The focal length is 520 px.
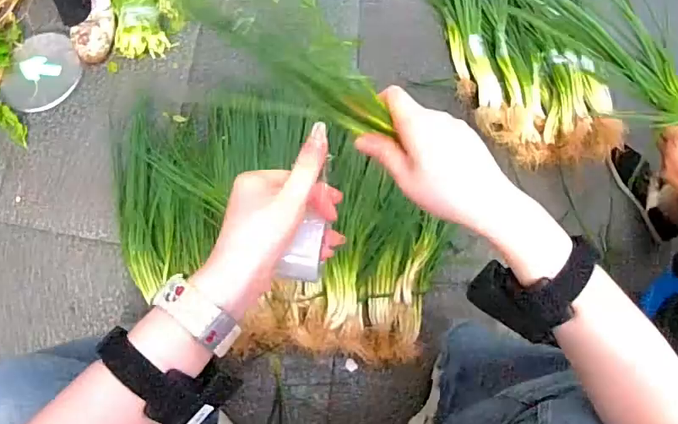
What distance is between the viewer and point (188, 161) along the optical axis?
2.673ft

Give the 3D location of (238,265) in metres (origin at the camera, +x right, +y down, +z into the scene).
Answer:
(-0.061, 0.033, 0.312)

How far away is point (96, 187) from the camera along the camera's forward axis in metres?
0.822

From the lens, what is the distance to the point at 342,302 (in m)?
0.737

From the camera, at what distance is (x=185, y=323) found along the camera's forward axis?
0.951 feet

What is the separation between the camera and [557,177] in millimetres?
977

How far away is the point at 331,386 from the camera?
31.36 inches

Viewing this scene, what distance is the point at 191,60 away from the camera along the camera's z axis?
2.959 ft

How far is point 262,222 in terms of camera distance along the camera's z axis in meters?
0.325

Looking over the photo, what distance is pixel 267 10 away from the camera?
0.974 m

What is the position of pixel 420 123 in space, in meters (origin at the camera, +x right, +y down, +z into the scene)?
(0.056, -0.060, 0.349)

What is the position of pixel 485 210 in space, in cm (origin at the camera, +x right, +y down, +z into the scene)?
(9.5, 0.0, 32.7)
